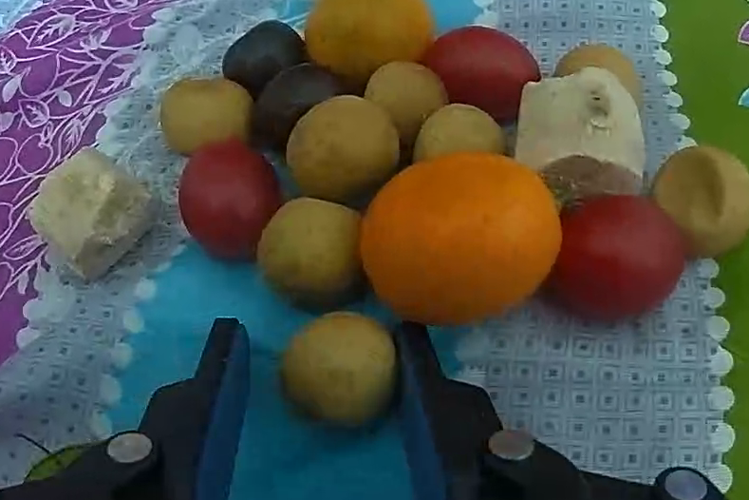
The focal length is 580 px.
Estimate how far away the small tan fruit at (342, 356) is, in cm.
11.2
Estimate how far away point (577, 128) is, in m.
0.11
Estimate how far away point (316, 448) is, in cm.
10.9
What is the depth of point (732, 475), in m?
0.09
